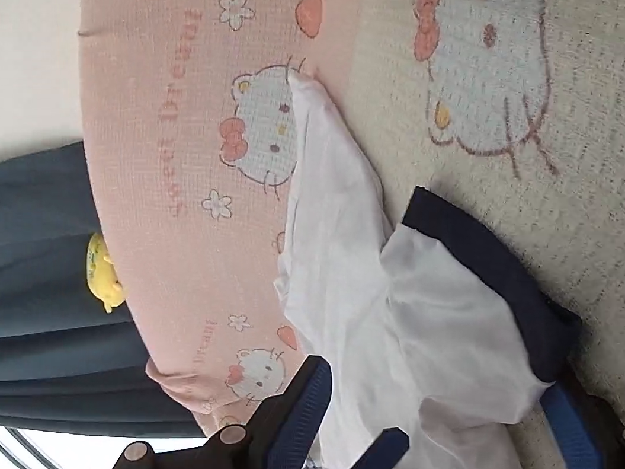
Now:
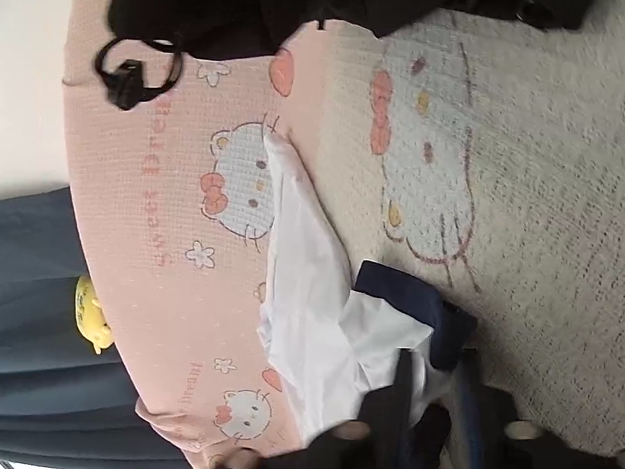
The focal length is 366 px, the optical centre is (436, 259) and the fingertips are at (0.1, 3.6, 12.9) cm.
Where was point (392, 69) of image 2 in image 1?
out of view
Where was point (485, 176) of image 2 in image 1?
[566, 38]
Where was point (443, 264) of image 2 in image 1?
[507, 152]
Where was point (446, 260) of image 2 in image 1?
[511, 147]
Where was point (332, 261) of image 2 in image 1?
[363, 185]
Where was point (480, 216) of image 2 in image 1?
[559, 84]
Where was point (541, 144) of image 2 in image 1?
out of view
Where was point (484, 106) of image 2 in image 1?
out of view
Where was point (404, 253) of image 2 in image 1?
[454, 154]
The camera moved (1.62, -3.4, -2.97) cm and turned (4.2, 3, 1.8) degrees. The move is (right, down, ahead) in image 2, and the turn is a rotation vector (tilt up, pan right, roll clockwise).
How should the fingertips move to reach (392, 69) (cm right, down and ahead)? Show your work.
Same point in image 1: out of view, so can't triangulate
Depth by eye ≈ 19.7 cm
Right of the camera ≈ -2.6 cm
Down from the camera ≈ -11.4 cm
From the fingertips = (right, down, depth) − fingertips = (-2.6, -11.4, 19.7) − (0.1, 3.6, 12.9) = (-2.7, -15.0, 6.8) cm
Between the fingers? no
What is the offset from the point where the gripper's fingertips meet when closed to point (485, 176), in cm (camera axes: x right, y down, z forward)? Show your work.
Same point in image 1: (566, 38)
Lens distortion: too large to triangulate
Depth by eye ≈ 14.0 cm
Right of the camera = (x − centre x) × depth / focal length = (485 − 436) × 14.0 / 366 = 1.9 cm
Down from the camera = (y − centre y) × depth / focal length = (176 − 259) × 14.0 / 366 = -3.2 cm
From the fingertips = (right, down, depth) − fingertips = (1.9, -3.2, 14.0) − (0.1, 3.6, 12.9) = (1.8, -6.8, 1.1) cm
Between the fingers? no
